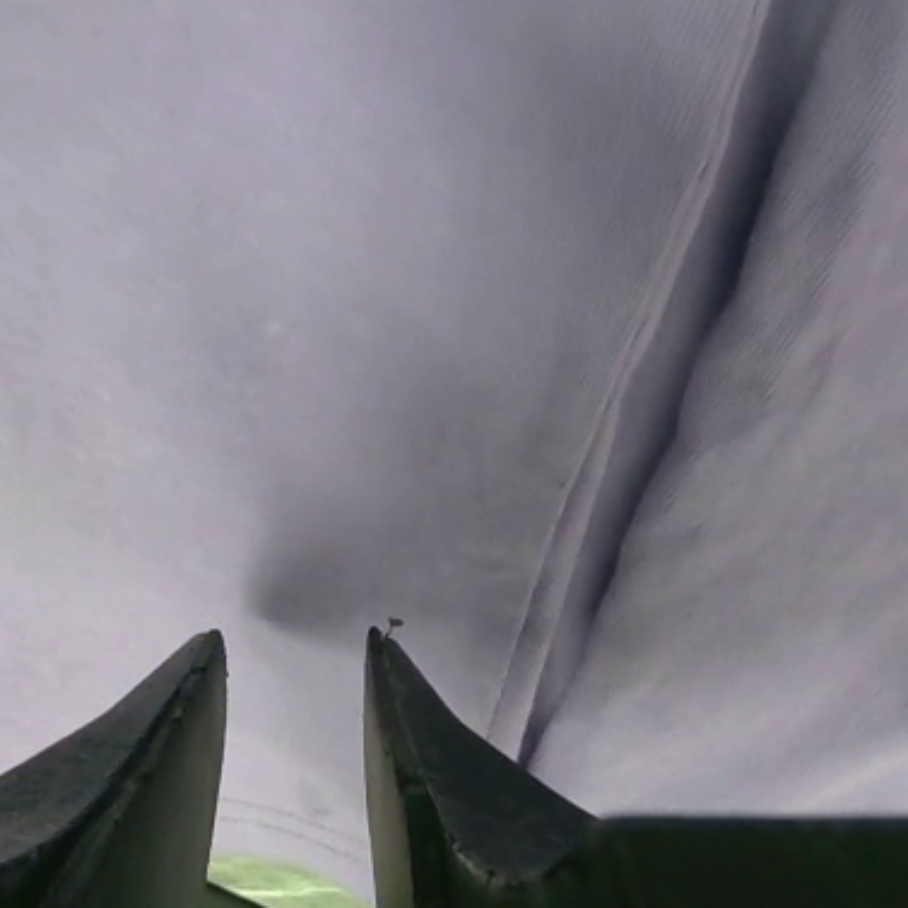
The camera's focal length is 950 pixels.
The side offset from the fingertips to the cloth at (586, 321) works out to 4.0 centimeters to the right.
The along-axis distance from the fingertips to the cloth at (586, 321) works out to 2.2 centimeters.
